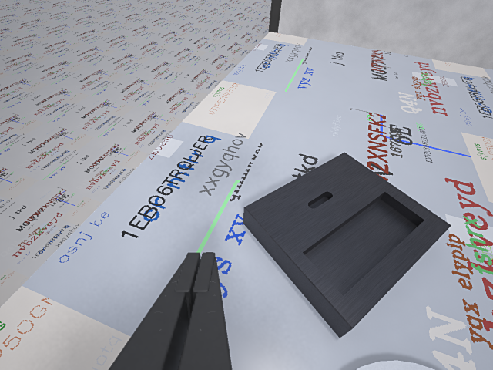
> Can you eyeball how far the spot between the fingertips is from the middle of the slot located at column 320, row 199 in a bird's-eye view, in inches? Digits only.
4
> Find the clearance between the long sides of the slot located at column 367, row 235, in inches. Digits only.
1
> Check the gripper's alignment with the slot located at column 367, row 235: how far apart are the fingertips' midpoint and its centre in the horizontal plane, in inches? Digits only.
4
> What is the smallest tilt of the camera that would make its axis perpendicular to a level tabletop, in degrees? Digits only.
43
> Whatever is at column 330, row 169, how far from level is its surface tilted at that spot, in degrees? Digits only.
0
